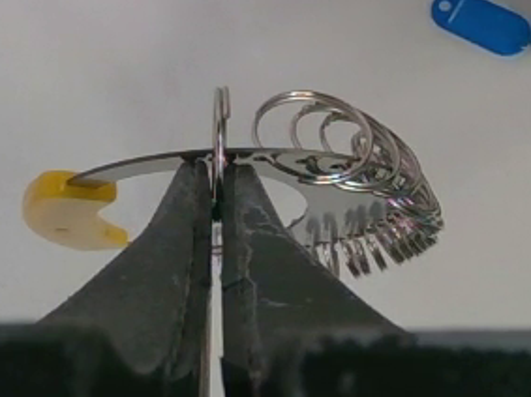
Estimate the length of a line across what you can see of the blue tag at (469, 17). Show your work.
Real size ≈ 4.9 cm
Endpoints: (434, 1), (529, 44)
Size in the image = √((529 − 434)² + (44 − 1)²) = 104 px
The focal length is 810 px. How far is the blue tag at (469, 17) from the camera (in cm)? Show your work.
Distance = focal length × real size / size in the image = 810 × 4.9 / 104 = 38.2 cm
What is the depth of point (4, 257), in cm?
39.6
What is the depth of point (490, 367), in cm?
3.2
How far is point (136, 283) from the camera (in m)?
0.089
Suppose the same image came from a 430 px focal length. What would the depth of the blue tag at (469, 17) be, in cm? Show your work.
Distance = focal length × real size / size in the image = 430 × 4.9 / 104 = 20.3 cm
